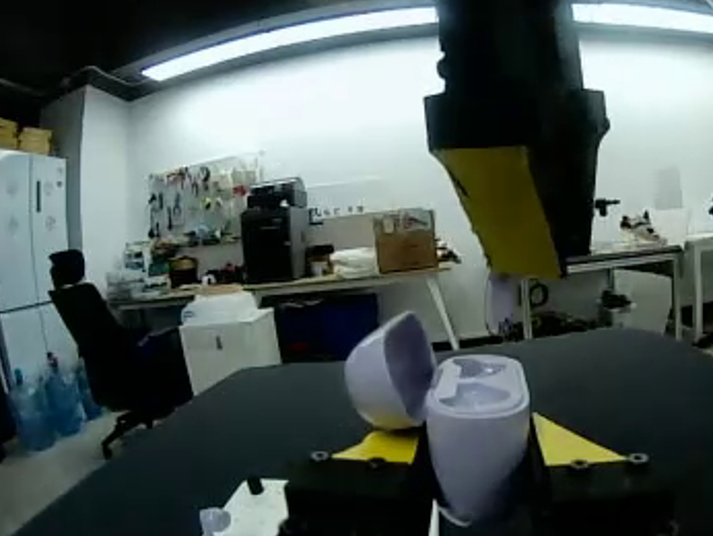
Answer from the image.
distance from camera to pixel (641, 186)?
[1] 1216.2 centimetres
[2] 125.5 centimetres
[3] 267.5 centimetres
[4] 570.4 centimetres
[3]

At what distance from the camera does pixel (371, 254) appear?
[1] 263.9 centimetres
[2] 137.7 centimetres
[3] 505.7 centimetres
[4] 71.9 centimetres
[1]

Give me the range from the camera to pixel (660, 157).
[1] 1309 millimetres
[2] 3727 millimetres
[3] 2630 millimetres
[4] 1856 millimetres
[3]

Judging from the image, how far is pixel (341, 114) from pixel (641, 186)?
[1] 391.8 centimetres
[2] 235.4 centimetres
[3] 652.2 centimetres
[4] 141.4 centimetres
[2]

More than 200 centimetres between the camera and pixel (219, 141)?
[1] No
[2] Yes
[2]

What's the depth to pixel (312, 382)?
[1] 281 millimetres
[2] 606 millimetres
[2]

